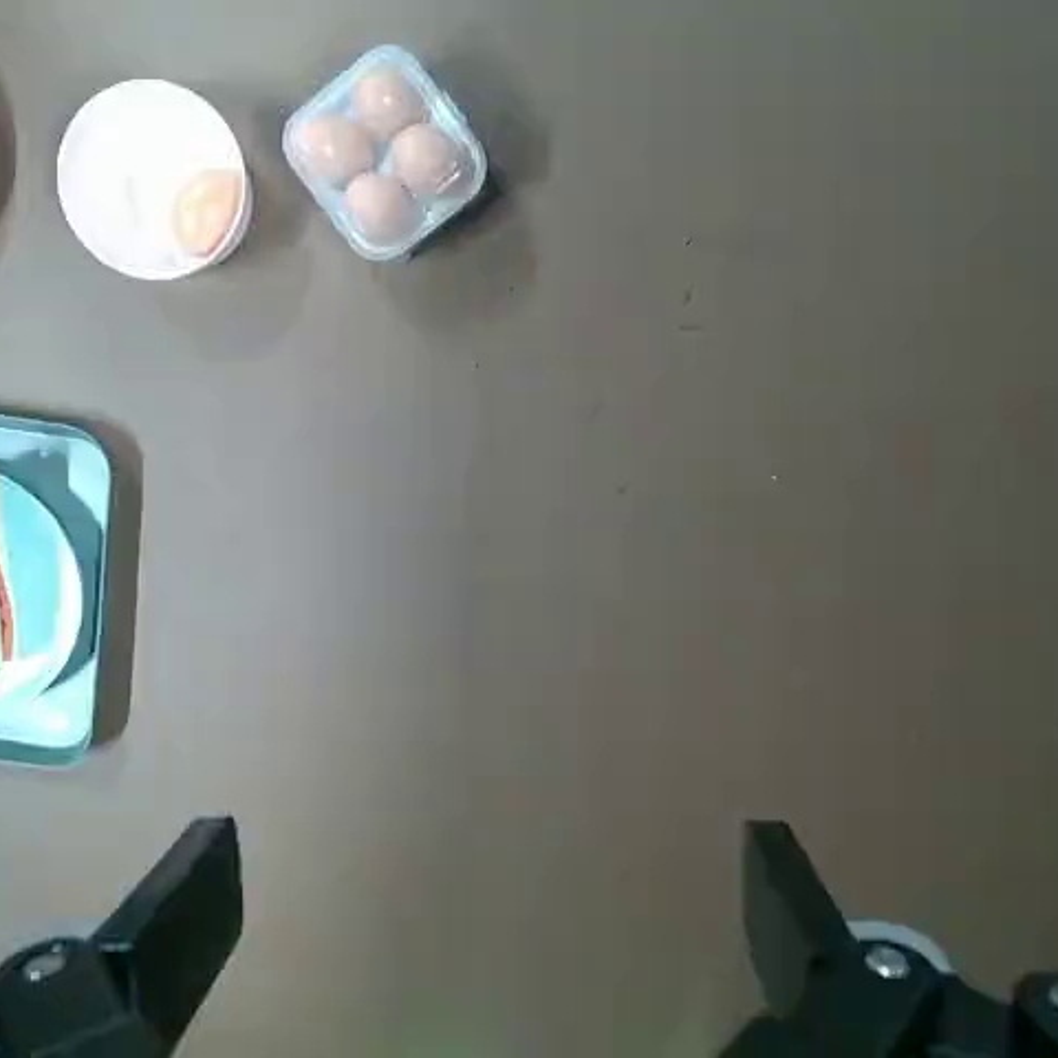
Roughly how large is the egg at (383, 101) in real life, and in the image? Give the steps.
Actual size ≈ 3.7 cm
Edges: (358, 115), (412, 86)
Apparent size = √((412 − 358)² + (115 − 86)²) = 61 px
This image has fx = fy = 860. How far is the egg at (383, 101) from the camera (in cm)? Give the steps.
Depth = focal length × actual size ÷ apparent size = 860 × 3.7 ÷ 61 = 52.2 cm
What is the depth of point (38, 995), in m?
0.091
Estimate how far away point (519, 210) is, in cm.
56.8
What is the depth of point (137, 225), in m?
0.556
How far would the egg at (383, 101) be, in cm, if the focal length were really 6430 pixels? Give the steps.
Depth = focal length × actual size ÷ apparent size = 6430 × 3.7 ÷ 61 = 390.0 cm
